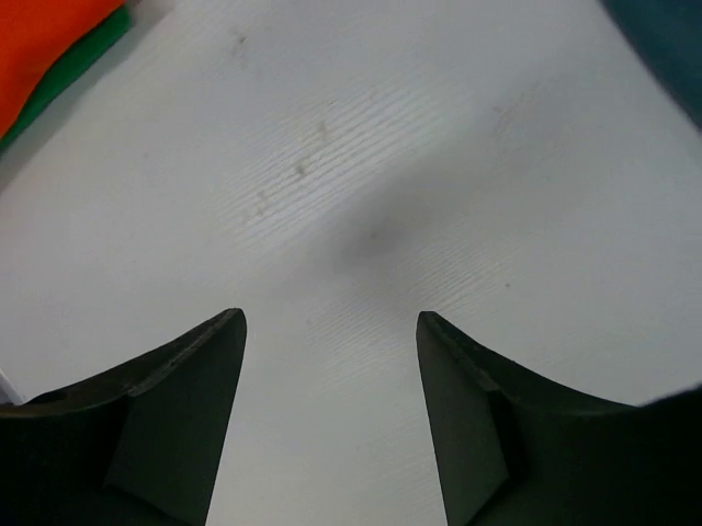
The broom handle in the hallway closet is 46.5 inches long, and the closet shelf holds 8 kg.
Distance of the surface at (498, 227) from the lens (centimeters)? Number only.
27.2
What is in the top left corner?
Orange and green cloth-like material
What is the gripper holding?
Nothing
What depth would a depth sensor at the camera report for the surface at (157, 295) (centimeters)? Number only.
30.0
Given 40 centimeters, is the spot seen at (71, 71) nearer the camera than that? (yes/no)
Yes.
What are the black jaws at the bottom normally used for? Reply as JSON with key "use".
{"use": "gripping objects"}
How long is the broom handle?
The broom handle is 46.5 inches long.
